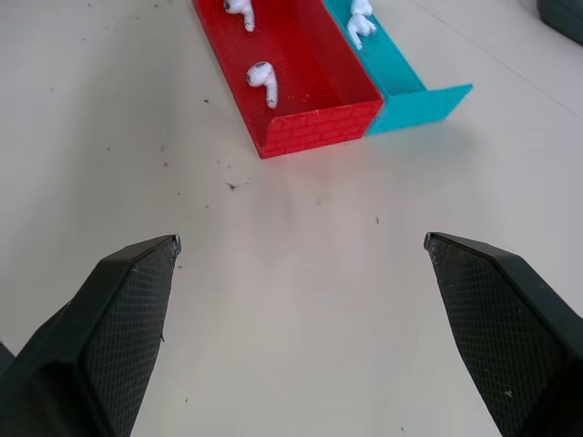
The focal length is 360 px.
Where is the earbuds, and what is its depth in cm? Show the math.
Pixel: (261, 79)
Opposite edges: (253, 87), (276, 83)
Apparent span = √((276 − 253)² + (87 − 83)²) = 23 px
Real span ≈ 1.8 cm
Distance = focal length × real span ÷ apparent span = 360 × 1.8 ÷ 23 = 28.2 cm
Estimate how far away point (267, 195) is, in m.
0.241
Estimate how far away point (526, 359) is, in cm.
6.3
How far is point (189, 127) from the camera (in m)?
0.251
